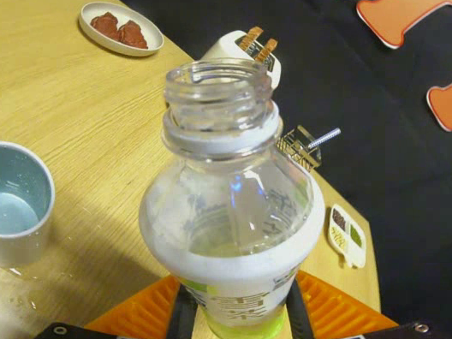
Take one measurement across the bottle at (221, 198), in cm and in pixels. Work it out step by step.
True size ≈ 5.6 cm
Opposite edges: (151, 184), (323, 219)
Size in the image = √((323 − 151)² + (219 − 184)²) = 176 px
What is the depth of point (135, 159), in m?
0.37
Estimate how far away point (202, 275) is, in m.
0.07
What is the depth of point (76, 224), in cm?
25.5
